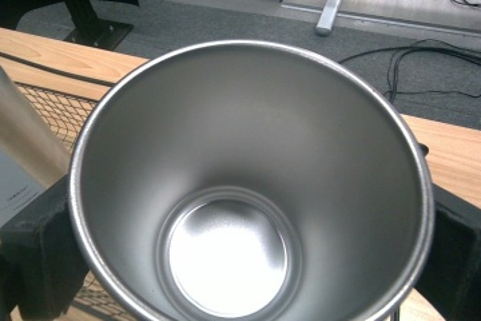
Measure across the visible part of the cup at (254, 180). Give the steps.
Real span ≈ 8.1 cm
Edges: (70, 180), (429, 180)
Span in pixels = 429 − 70 = 359 px
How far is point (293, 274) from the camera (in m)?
0.10
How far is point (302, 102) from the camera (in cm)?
8.9
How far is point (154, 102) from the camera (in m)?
0.09
